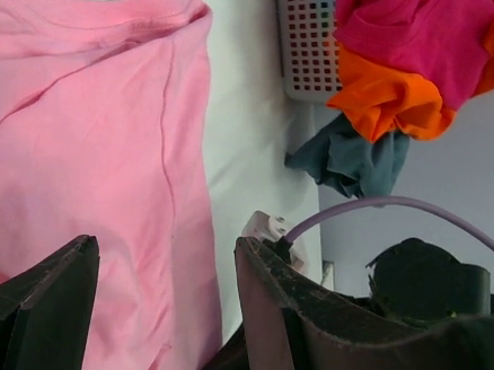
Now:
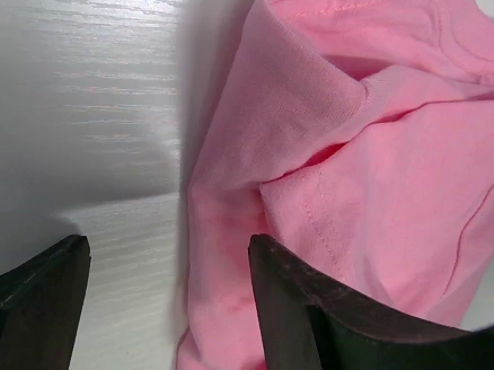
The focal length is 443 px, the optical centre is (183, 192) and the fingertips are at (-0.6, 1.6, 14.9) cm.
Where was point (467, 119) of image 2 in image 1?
[99, 78]
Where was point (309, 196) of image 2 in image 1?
out of view
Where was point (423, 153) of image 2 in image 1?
[80, 119]
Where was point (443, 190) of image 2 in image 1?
[120, 138]
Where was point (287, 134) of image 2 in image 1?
out of view
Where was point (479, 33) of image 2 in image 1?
[72, 11]
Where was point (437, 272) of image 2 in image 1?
[161, 203]
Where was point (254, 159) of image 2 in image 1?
out of view
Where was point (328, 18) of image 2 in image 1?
out of view
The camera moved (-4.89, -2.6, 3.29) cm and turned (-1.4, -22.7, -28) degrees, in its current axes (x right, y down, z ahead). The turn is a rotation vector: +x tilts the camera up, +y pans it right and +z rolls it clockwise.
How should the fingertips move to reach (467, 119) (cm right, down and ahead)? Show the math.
In image 1: (99, 78)
Lens distortion: small
Without the rotation = (99, 78) rotated by (1.4, 22.7, 28) degrees = (339, 80)
Disparity in x = 339 - 467 = -128 px
Pixels from centre = 339 - 183 = 156 px
Depth = (focal length * move right - pixels from centre * move ahead) / disparity = (443 * (-4.89) - 156 * 3.29) / (-128) = (-2166.27 - 513.24) / (-128) = -2679.51 / (-128) = 20.9 cm
Right of the camera ≈ 13.6 cm
Down from the camera ≈ -3.5 cm
From the fingertips = (right, down, depth) - fingertips = (13.6, -3.5, 20.9) - (-0.6, 1.6, 14.9) = (14.2, -5.1, 6.0) cm
Would closing now pinch that exact spot? no
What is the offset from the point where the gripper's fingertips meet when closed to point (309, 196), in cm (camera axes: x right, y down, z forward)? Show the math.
In image 1: out of view, so can't triangulate
Depth ≈ 15.3 cm
Right of the camera = (x - centre x) * depth / focal length = (309 - 183) * 15.3 / 443 = 4.4 cm
Down from the camera = (y - centre y) * depth / focal length = (196 - 192) * 15.3 / 443 = 0.1 cm
From the fingertips = (right, down, depth) - fingertips = (4.4, 0.1, 15.3) - (-0.6, 1.6, 14.9) = (5.0, -1.5, 0.4) cm
Would closing now pinch that exact spot? maybe
